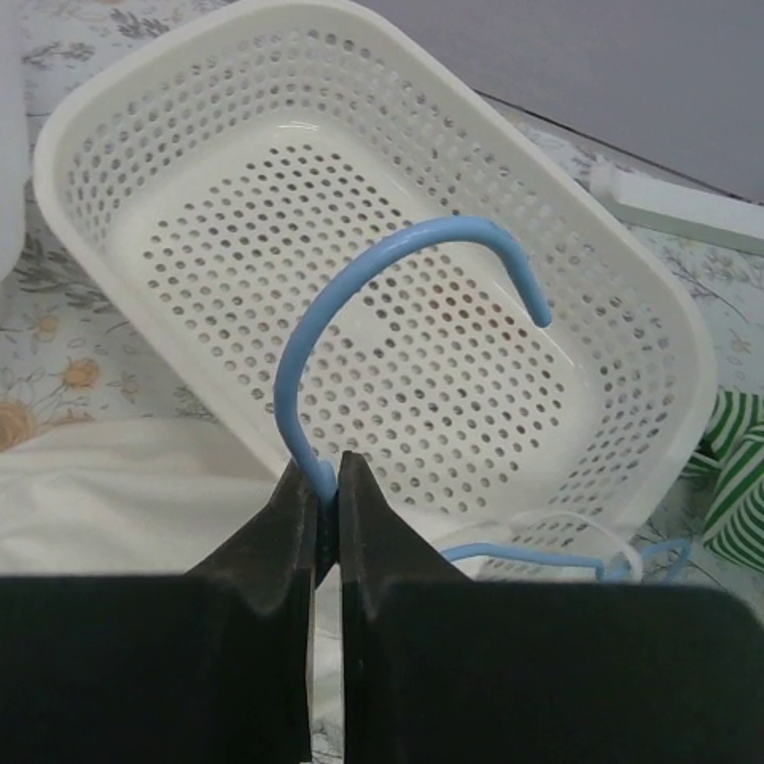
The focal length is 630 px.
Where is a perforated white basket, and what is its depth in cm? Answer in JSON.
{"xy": [220, 171], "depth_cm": 42.0}
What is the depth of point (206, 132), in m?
0.409
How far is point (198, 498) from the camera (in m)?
0.349
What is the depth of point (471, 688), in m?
0.030
